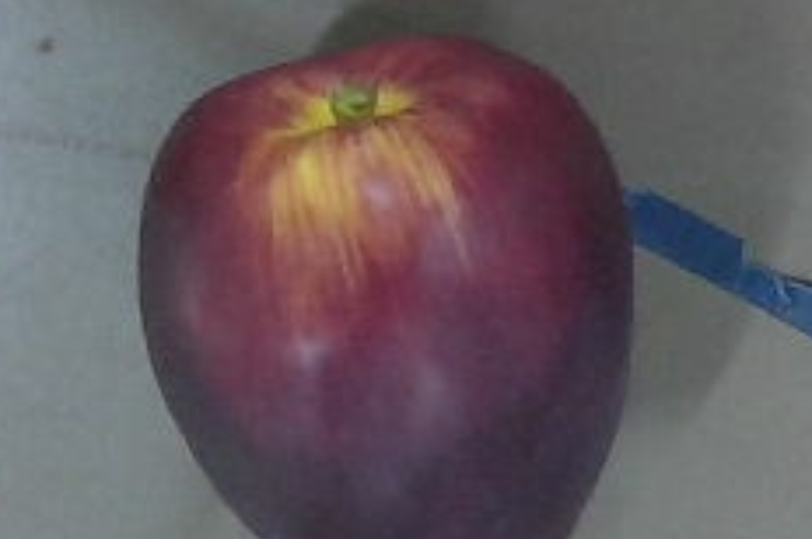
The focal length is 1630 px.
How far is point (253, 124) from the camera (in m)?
0.232
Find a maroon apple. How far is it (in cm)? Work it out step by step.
Pixel: (383, 225)
Opposite edges: (158, 375), (629, 265)
Span in pixels = √((629 - 158)² + (375 - 265)²) = 484 px
Actual span ≈ 7.0 cm
Distance from the camera = focal length · actual span / span in pixels = 1630 · 7.0 / 484 = 23.6 cm
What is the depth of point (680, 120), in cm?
28.1
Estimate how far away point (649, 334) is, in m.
0.293
